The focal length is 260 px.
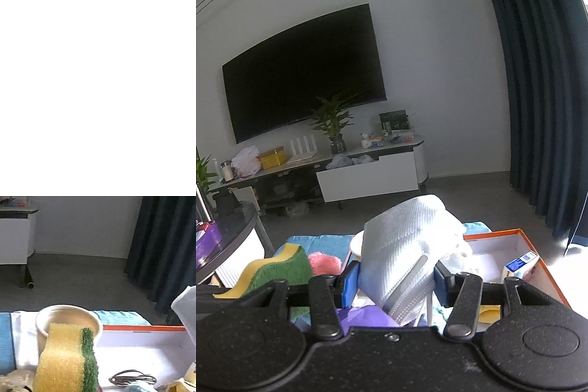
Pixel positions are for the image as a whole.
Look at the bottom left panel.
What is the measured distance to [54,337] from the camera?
0.494ft

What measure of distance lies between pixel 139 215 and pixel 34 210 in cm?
71.2

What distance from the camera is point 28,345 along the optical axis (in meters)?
0.435

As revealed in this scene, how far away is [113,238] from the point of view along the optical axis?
184.4 centimetres

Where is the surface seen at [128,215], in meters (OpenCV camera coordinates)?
(0.221, -0.554, 1.782)

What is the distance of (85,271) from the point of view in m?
1.747

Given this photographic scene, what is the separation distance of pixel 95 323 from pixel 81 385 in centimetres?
25.2

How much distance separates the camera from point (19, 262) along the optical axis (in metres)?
1.242

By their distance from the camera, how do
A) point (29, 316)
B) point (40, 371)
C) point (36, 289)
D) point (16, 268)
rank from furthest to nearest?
point (16, 268)
point (36, 289)
point (29, 316)
point (40, 371)

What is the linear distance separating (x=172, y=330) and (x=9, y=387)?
1.105 feet

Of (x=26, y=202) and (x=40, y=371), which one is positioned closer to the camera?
(x=40, y=371)

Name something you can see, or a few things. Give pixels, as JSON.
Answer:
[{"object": "beige bowl", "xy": [68, 319]}, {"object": "coiled cable", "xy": [132, 379]}]

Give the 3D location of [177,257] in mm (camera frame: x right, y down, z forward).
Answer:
(409, -200, 1311)

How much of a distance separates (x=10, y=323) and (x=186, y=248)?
40.83 inches

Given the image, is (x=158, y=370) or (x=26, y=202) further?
(x=26, y=202)

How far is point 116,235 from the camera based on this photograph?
1841 mm

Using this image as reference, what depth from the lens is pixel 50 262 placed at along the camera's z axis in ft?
5.717

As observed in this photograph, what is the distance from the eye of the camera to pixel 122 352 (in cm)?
46.6
